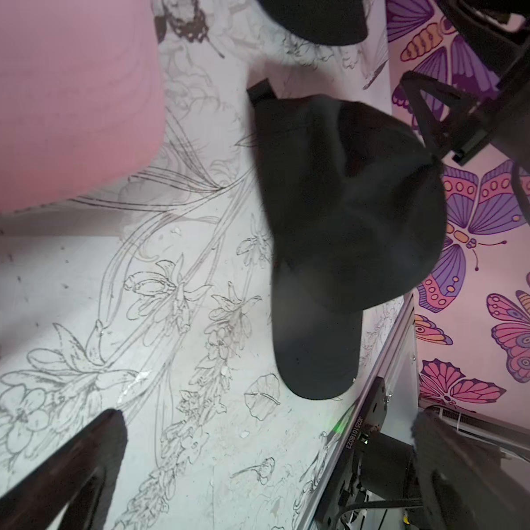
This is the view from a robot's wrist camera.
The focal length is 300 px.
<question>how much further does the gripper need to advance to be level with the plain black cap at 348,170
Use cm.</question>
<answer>around 11.8 centimetres</answer>
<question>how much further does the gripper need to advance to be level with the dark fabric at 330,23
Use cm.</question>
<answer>around 21.6 centimetres</answer>
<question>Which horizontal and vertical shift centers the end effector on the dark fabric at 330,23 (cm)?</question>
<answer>right: 4.6 centimetres, up: 13.6 centimetres</answer>
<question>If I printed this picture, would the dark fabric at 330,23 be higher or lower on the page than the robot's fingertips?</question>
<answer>higher</answer>
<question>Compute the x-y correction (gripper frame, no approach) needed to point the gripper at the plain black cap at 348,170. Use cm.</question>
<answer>right: 4.6 centimetres, up: 5.2 centimetres</answer>
